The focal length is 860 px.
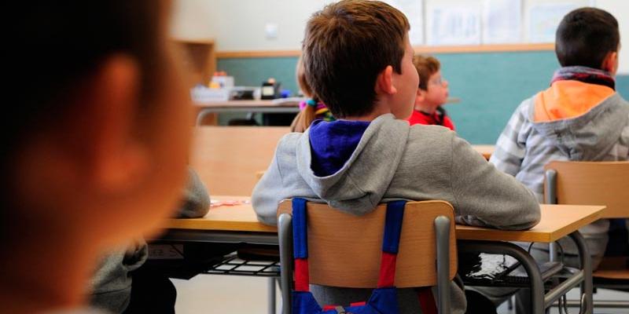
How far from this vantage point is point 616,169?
2381 millimetres

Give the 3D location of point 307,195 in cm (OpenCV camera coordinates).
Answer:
(-1, 8, 181)

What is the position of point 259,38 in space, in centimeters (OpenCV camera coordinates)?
(-46, -100, 721)

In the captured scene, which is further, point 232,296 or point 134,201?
point 232,296

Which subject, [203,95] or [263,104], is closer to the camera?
[203,95]

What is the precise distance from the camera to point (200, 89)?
36cm

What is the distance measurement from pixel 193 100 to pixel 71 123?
0.06 m

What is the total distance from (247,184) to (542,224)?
2.31 meters

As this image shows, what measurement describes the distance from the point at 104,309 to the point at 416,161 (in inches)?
29.6

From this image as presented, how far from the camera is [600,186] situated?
2.41 metres

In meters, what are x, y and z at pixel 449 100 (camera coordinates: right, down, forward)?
(0.92, -0.38, 5.84)

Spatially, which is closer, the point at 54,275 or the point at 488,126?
the point at 54,275

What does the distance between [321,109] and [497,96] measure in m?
4.14

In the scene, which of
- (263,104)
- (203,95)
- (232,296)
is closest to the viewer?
(203,95)

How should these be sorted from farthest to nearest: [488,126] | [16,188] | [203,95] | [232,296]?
[488,126]
[232,296]
[203,95]
[16,188]

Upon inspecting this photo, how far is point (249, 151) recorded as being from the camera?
13.1 feet

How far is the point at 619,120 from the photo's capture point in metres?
2.69

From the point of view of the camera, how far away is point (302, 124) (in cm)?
284

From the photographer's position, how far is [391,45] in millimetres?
1887

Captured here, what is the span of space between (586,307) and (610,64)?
3.36 ft

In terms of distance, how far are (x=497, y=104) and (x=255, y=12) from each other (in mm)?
2137

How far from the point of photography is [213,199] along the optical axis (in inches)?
100

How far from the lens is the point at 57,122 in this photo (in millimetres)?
313
